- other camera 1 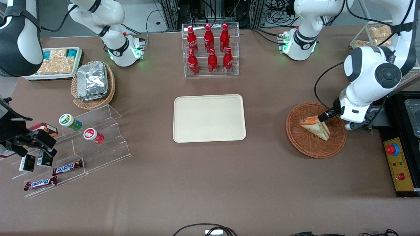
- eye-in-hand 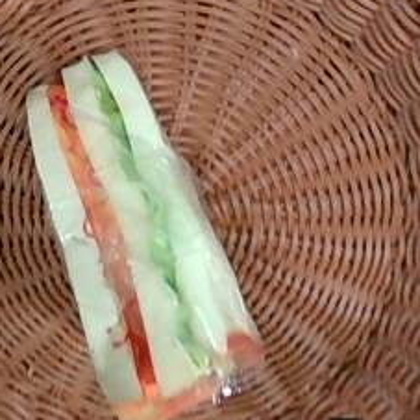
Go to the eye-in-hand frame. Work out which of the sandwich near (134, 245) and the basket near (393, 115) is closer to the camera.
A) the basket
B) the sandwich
B
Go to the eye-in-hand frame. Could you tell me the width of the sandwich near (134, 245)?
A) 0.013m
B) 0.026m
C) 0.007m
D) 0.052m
D
